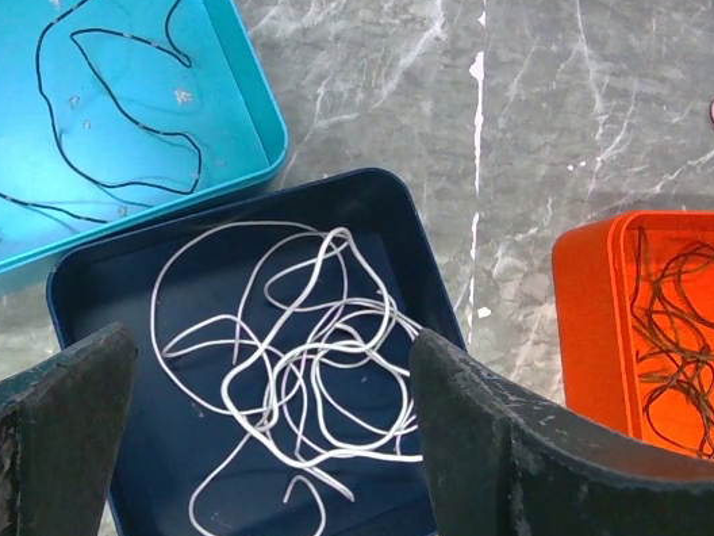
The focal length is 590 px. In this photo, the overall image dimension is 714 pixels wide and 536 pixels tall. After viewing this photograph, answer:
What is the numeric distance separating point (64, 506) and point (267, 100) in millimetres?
237

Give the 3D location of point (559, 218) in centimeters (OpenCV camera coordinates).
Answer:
(13.3, -3.3, 40.3)

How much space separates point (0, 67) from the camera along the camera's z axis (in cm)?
30.2

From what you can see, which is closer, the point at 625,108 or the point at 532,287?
the point at 532,287

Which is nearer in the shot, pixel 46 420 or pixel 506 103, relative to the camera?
pixel 46 420

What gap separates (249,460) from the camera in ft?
1.029

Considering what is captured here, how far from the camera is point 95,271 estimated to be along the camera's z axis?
30.0 cm

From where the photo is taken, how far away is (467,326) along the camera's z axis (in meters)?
0.371

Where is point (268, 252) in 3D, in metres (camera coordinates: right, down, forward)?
(-0.051, -0.009, 0.333)

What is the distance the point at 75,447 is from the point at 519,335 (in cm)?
31.8

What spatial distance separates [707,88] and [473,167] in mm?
211

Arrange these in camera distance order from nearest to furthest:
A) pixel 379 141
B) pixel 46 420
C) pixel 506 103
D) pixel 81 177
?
pixel 46 420, pixel 81 177, pixel 379 141, pixel 506 103

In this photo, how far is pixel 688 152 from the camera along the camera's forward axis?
44.7 cm

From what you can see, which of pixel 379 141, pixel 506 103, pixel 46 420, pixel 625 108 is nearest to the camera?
pixel 46 420

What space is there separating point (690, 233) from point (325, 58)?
0.273 meters

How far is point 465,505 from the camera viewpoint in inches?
4.04

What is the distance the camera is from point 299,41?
364 mm

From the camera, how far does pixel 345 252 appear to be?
0.350m

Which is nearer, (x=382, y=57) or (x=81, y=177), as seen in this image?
(x=81, y=177)

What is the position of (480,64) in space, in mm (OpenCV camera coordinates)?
(82, -137, 403)

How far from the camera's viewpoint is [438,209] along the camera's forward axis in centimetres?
37.6

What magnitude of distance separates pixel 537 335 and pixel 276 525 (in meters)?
0.199

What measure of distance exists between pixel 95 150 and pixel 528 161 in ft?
0.900
